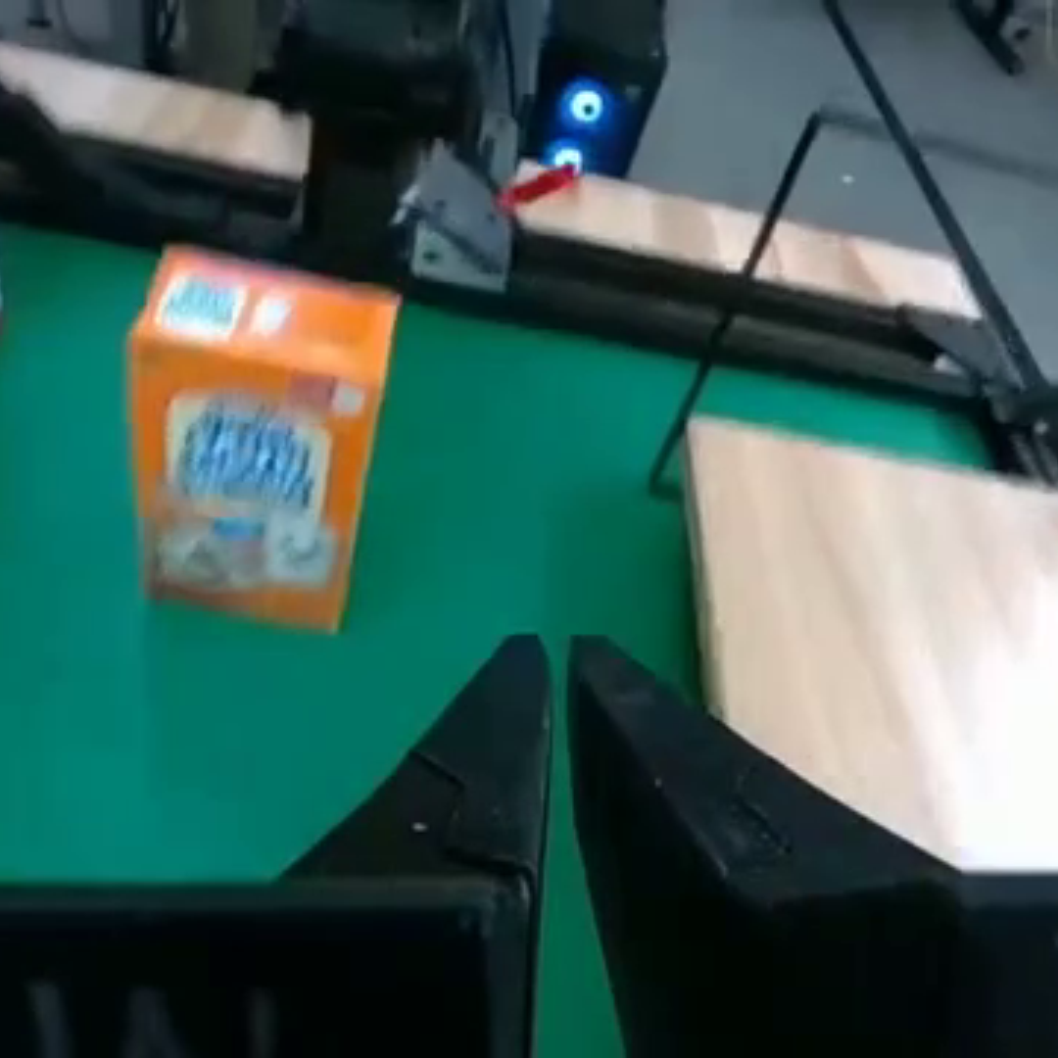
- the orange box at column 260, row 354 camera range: 26.6 centimetres
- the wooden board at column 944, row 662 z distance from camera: 34.9 centimetres
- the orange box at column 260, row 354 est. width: 7.1 centimetres
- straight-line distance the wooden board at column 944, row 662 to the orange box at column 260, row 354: 26.3 centimetres
